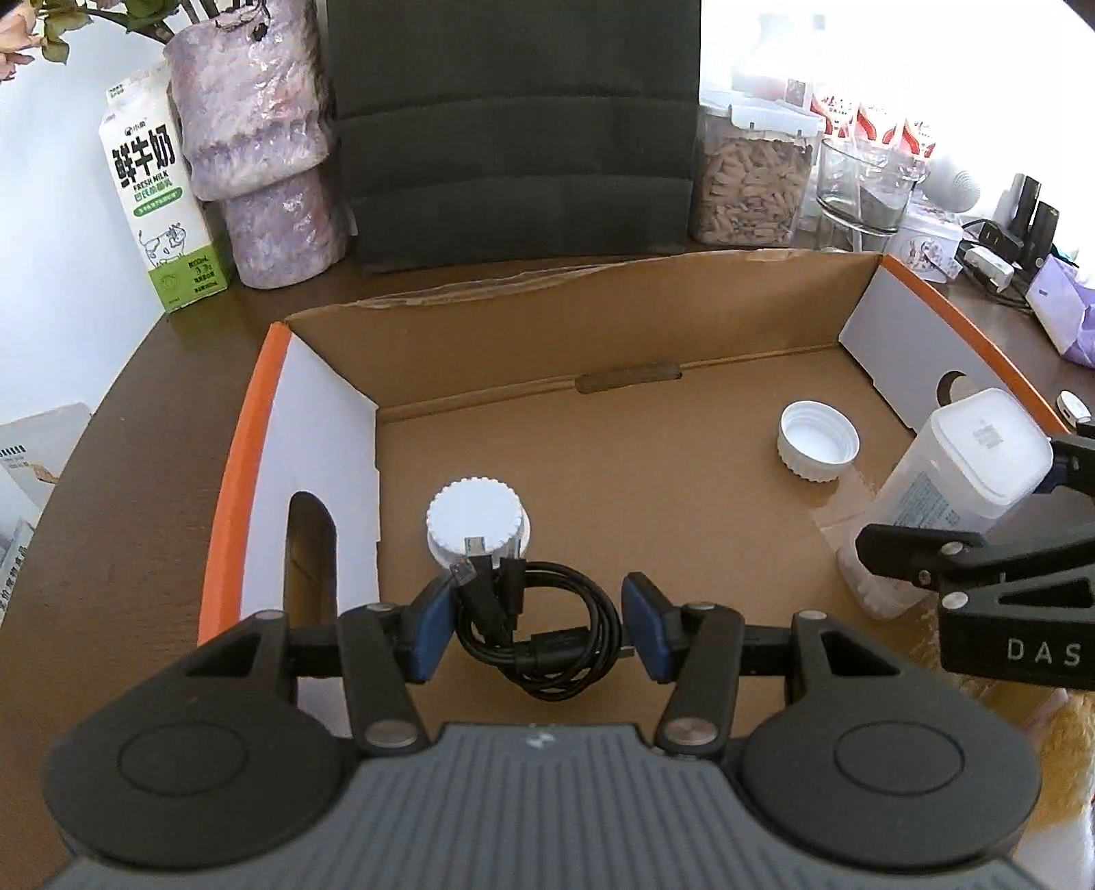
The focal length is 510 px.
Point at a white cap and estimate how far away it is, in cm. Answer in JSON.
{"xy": [475, 522], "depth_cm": 19.1}
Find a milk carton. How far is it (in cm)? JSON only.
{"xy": [161, 198], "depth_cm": 30.0}
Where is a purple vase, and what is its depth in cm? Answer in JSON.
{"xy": [263, 157], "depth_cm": 28.1}
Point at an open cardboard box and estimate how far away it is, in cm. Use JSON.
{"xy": [616, 321], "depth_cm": 24.0}
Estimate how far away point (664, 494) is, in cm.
21.6
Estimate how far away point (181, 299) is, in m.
0.370
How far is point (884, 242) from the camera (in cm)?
34.4
